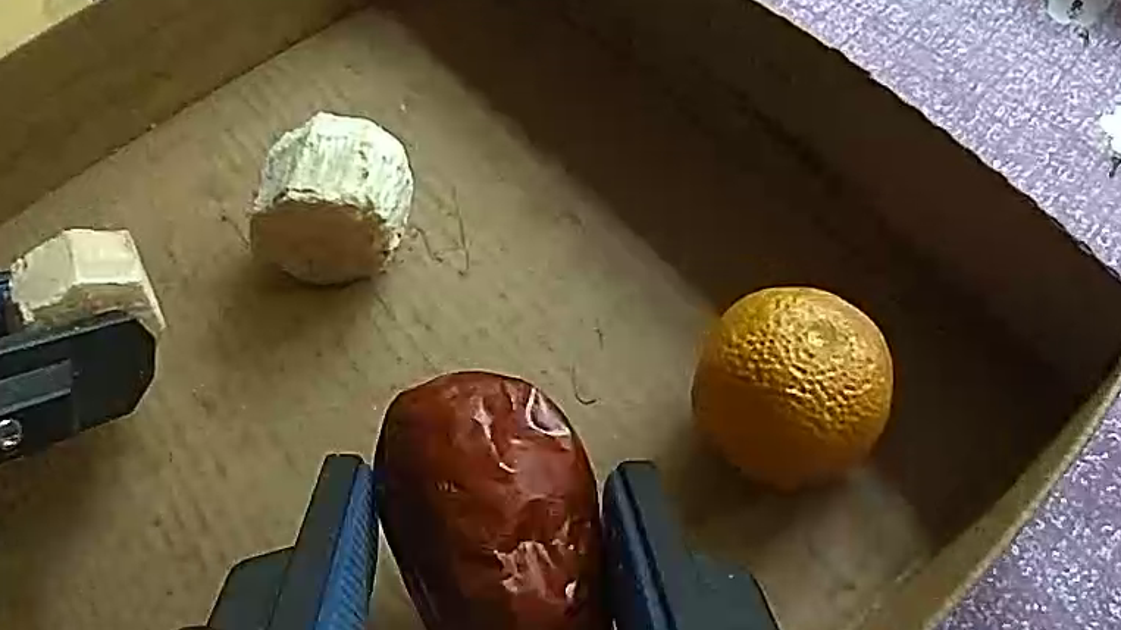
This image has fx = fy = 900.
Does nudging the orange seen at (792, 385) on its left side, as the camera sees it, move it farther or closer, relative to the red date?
Farther.
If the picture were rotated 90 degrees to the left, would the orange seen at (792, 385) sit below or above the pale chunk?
Above.
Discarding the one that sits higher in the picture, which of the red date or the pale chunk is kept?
The red date.
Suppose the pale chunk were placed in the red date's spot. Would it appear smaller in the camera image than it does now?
No.
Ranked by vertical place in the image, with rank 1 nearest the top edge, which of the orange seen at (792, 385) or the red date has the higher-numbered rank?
The red date.
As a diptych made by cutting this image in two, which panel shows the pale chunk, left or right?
Left.
